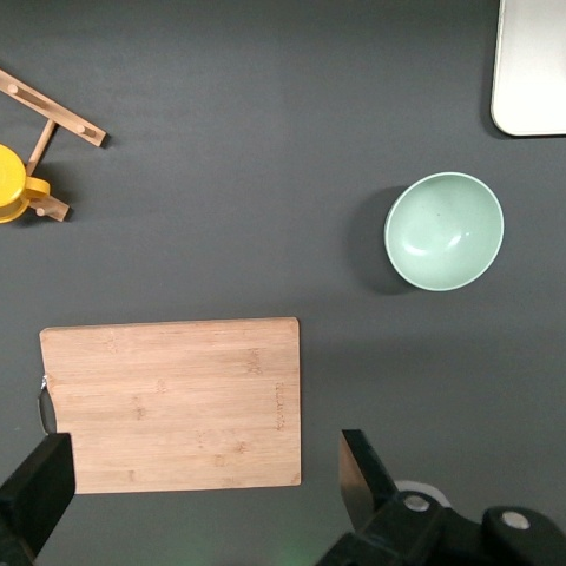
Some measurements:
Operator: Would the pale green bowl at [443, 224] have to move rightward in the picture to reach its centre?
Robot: No.
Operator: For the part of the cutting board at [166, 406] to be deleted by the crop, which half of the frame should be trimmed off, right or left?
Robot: Left.
